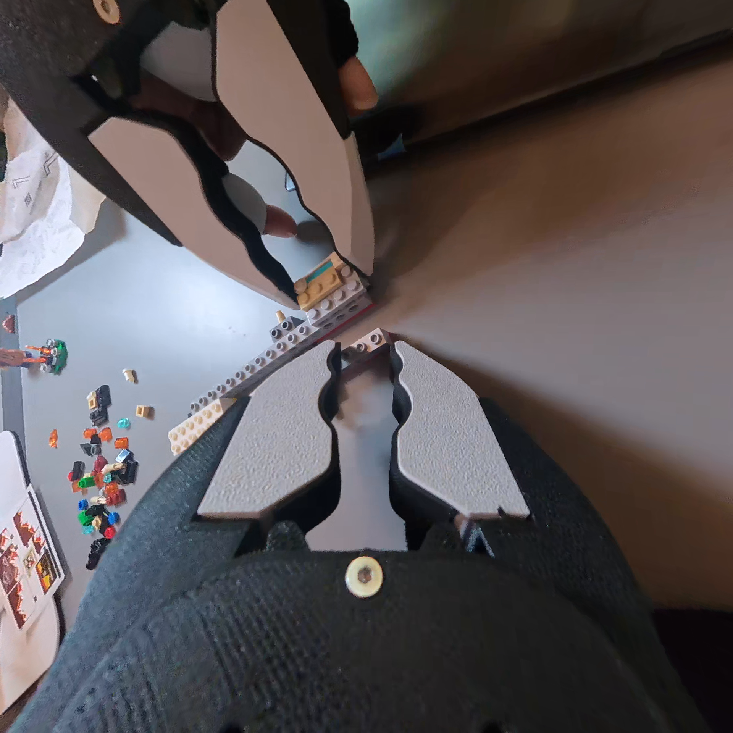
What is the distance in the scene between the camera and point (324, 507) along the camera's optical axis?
7.4 centimetres

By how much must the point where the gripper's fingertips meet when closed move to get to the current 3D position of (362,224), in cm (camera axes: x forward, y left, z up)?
(-2.0, 0.1, 4.9)

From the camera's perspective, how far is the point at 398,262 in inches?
5.99

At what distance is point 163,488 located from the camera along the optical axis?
2.65 inches

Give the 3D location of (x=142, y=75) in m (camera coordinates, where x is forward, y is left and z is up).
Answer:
(0.107, 0.078, 0.101)

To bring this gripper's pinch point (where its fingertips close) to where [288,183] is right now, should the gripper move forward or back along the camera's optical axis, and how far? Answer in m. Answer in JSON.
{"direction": "forward", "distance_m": 0.033}

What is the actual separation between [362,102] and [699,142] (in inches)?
4.65

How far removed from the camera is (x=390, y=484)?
0.250 feet

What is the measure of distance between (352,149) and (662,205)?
0.367 feet

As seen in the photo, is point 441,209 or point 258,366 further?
point 258,366

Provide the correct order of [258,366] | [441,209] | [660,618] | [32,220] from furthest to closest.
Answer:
[32,220], [258,366], [441,209], [660,618]

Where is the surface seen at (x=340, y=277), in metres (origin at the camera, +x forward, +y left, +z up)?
(0.145, 0.012, 0.042)

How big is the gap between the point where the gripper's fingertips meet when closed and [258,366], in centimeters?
6.2

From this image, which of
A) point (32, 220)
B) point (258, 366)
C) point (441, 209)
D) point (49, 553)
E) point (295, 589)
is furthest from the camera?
point (32, 220)

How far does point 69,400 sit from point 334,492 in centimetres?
32.5

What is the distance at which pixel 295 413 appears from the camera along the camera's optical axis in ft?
0.288

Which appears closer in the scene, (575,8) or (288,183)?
(575,8)

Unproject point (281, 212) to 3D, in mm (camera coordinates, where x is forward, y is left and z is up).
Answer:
(170, 47, 85)

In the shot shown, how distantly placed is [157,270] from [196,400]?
0.363 feet

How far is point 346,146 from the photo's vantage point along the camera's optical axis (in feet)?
0.339

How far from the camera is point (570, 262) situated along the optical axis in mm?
121

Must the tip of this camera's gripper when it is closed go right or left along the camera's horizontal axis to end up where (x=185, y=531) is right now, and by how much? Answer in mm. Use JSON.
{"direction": "left", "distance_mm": 35}

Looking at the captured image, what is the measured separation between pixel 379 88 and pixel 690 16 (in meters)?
0.113

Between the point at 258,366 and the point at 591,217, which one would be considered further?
the point at 258,366

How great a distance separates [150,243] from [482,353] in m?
0.263

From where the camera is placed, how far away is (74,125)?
0.100 meters

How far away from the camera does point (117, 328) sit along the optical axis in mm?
252
